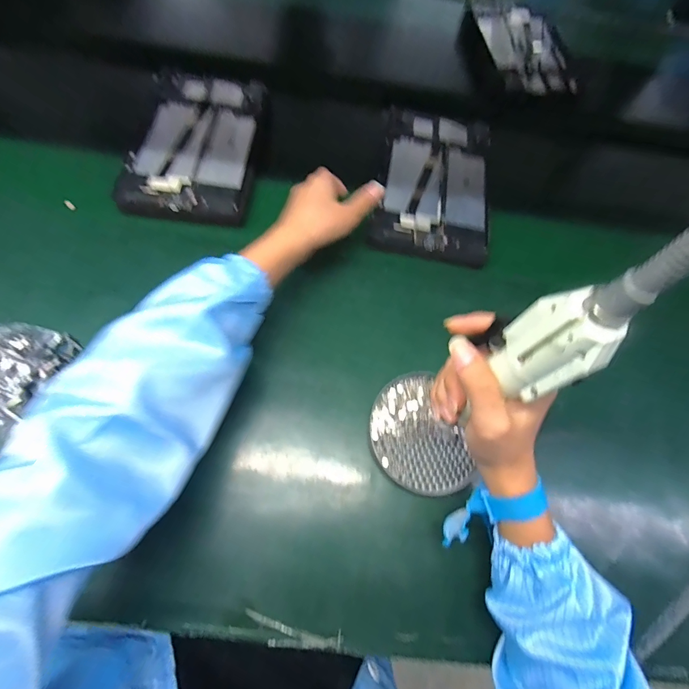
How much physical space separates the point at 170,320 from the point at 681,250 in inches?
10.86

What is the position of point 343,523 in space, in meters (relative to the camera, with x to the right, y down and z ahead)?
(-0.001, 0.166, 0.345)

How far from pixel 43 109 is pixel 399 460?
95.9 cm

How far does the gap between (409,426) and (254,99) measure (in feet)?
1.61

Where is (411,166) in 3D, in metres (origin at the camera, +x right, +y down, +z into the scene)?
(0.092, -0.243, 0.508)

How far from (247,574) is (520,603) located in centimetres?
22.0

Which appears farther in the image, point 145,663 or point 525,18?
point 525,18

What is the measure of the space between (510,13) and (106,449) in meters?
0.91

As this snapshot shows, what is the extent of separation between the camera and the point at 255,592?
0.32 m

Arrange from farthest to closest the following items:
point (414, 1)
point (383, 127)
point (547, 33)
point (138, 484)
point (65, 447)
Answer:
point (414, 1), point (547, 33), point (383, 127), point (138, 484), point (65, 447)

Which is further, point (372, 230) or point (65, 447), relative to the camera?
point (372, 230)

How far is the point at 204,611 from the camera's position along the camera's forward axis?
1.017 feet

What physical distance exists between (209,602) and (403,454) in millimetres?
209

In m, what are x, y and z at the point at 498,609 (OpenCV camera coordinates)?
(0.117, 0.201, 0.282)

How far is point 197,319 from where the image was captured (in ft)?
0.88

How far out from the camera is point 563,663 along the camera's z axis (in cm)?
25.3

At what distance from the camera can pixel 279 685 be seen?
0.41 metres

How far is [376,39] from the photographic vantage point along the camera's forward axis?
1034mm

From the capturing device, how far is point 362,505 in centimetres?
35.0

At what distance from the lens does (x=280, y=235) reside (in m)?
0.35

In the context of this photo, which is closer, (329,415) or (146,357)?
(146,357)

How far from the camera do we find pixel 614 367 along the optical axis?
1.534 ft

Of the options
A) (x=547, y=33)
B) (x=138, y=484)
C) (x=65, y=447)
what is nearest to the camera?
(x=65, y=447)
